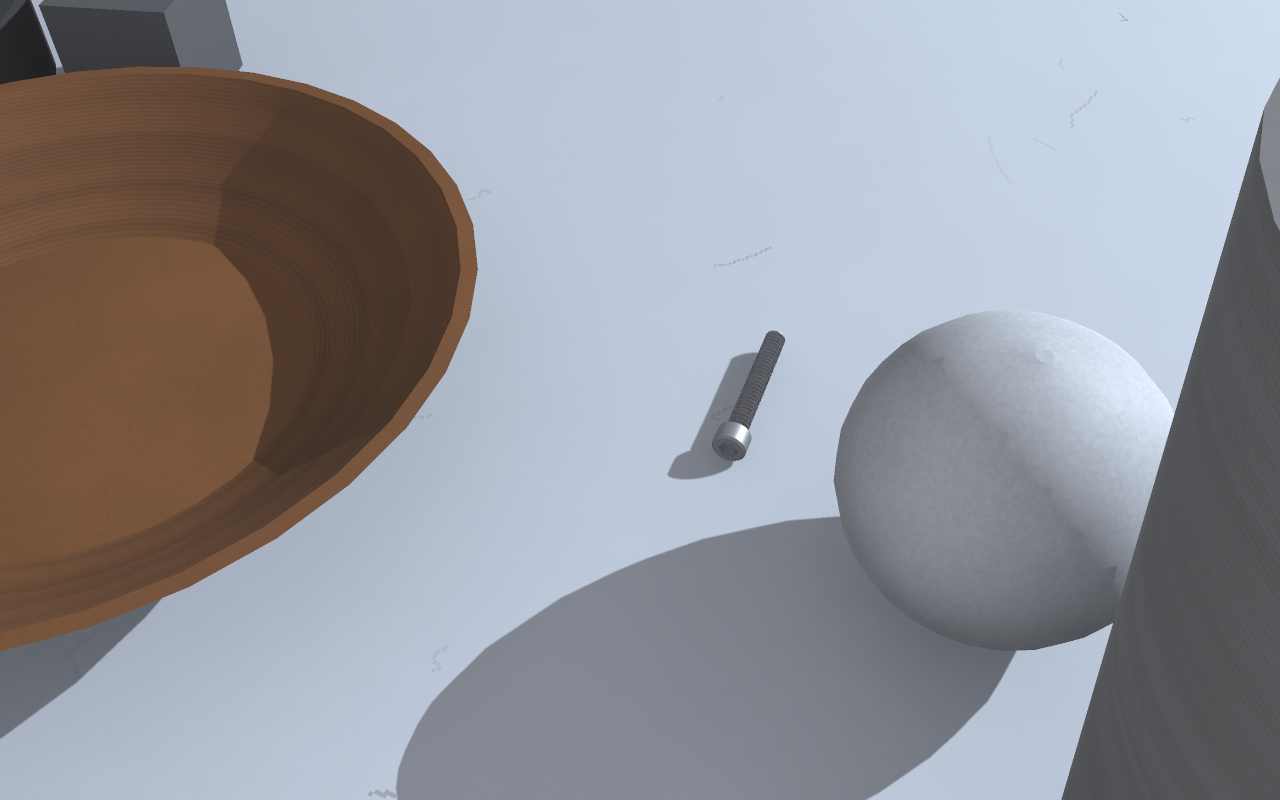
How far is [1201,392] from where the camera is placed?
0.284 feet

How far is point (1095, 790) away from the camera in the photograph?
118 mm

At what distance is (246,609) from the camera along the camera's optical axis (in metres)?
0.19

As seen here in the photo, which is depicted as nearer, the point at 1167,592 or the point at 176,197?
the point at 1167,592

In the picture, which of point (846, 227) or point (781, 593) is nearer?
point (781, 593)

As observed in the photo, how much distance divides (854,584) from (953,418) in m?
0.04

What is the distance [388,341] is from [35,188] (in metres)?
0.10

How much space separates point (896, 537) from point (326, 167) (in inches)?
5.69

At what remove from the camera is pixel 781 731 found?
0.17 m

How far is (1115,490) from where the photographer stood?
0.487ft

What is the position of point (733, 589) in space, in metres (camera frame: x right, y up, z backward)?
(0.015, -0.030, -0.188)

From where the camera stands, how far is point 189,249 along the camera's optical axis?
243 mm

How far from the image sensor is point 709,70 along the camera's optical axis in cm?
30.1

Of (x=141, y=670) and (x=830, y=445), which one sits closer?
(x=141, y=670)

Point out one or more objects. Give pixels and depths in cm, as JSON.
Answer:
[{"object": "bolt", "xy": [748, 401], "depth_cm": 21.1}]

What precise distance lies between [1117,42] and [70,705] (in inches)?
11.26

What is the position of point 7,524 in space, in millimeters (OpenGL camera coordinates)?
(-103, -20, -193)

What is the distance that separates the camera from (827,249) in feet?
0.82
